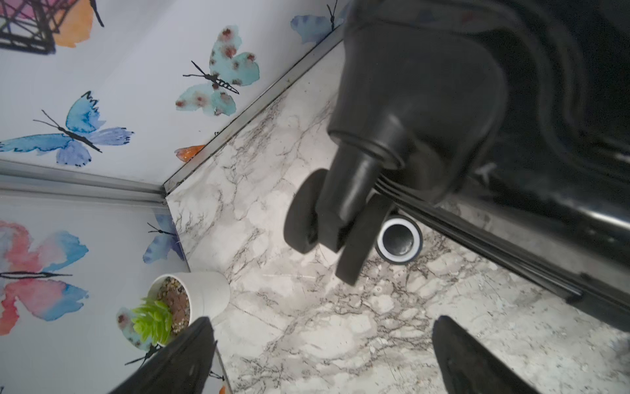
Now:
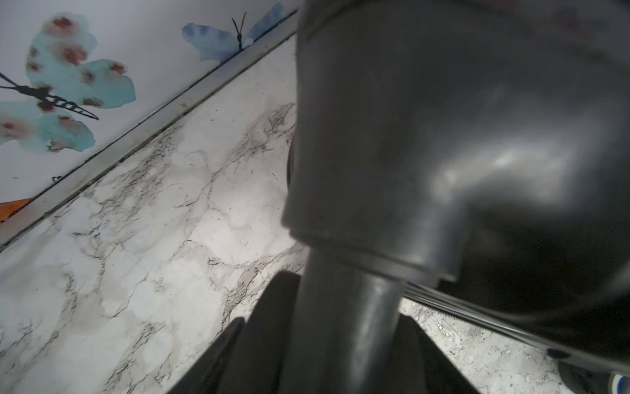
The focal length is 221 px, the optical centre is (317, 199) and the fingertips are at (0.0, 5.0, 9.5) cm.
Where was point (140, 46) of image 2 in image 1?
[264, 39]
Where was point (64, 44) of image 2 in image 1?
[226, 46]
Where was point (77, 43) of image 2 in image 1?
[232, 43]
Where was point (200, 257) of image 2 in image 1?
[289, 191]
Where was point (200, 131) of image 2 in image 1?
[297, 100]
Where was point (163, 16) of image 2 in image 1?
[279, 15]
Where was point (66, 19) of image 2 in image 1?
[228, 29]
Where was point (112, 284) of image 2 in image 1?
[239, 200]
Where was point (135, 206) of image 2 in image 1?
[254, 152]
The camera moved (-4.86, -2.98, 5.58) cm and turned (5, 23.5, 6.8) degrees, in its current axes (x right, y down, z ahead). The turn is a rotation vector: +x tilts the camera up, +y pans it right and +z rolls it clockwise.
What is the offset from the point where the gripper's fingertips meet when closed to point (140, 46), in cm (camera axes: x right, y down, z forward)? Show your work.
In image 1: (264, 39)
Lens distortion: small
Corrected for the turn = (264, 39) rotated by (-5, -23.5, -6.8) degrees = (136, 49)
Shift in x = 136 - 140 = -4 px, too small to triangulate
Depth ≈ 20.1 cm
Right of the camera ≈ -16.2 cm
Down from the camera ≈ -13.1 cm
From the fingertips = (right, down, depth) - fingertips = (-16.2, -13.1, 20.1) - (0.0, 5.0, 9.5) = (-16.2, -18.1, 10.6) cm
Between the fingers? no
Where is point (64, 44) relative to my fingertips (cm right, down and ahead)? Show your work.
In image 1: (226, 46)
Lens distortion: small, but non-square pixels can throw off triangulation
Depth ≈ 16.9 cm
Right of the camera ≈ -19.4 cm
Down from the camera ≈ -11.2 cm
From the fingertips = (right, down, depth) - fingertips = (-19.4, -11.2, 16.9) - (0.0, 5.0, 9.5) = (-19.4, -16.2, 7.4) cm
Between the fingers? no
